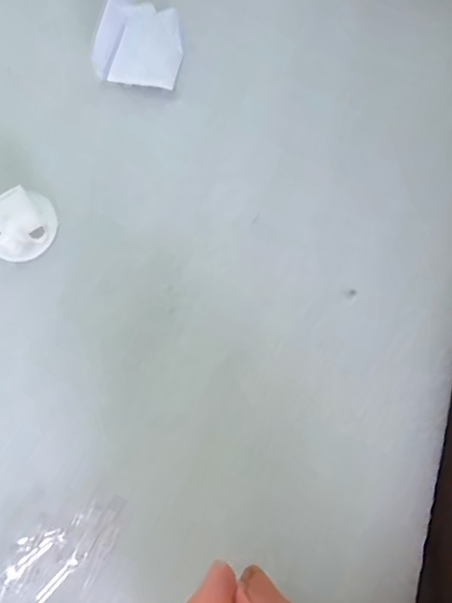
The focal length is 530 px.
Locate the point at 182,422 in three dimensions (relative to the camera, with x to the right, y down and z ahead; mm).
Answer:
(-19, 52, 225)

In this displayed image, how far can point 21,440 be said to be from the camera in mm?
214

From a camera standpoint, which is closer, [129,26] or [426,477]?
[426,477]

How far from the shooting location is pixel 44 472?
21.1cm

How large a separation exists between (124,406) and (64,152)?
0.12m

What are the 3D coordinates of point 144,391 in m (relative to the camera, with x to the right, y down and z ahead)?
(-0.035, 0.039, 0.226)

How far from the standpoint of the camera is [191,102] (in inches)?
9.86

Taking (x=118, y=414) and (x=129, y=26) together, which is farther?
(x=129, y=26)

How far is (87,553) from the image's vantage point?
20.4cm

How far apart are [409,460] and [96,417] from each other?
132mm

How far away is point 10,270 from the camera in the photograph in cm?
23.2

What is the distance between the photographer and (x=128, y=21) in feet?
0.84

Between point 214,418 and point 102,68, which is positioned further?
point 102,68

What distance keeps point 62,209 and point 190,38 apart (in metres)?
0.10

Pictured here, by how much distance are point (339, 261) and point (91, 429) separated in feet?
0.42

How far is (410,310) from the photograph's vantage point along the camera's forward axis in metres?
0.23

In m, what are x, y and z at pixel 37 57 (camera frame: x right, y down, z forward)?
(-0.090, -0.117, 0.255)

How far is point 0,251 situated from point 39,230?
0.02 meters

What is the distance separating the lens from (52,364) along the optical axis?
0.739 ft

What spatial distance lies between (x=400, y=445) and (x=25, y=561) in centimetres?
15.8

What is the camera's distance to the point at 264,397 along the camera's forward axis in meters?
0.23
